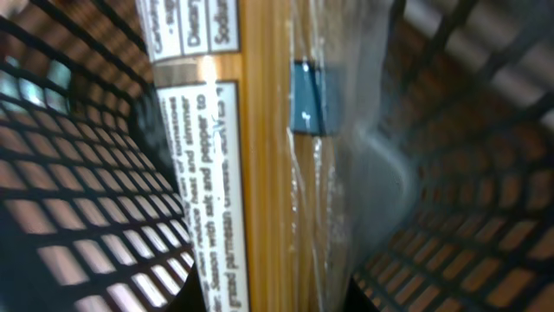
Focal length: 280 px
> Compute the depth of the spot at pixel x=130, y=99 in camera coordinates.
38.1 cm
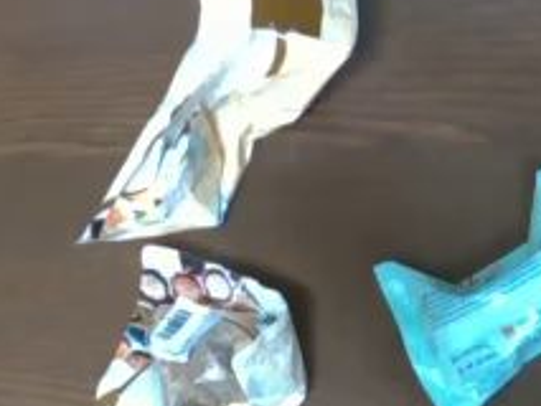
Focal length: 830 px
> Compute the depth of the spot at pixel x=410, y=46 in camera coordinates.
54.7 cm
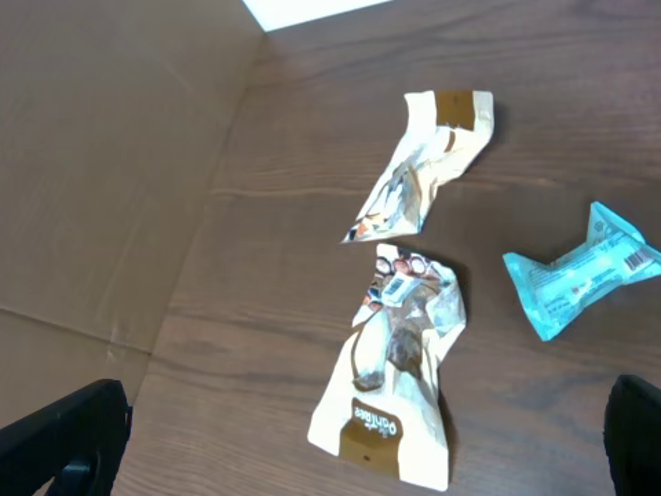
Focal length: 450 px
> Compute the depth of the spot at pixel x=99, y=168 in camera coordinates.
56.2 cm
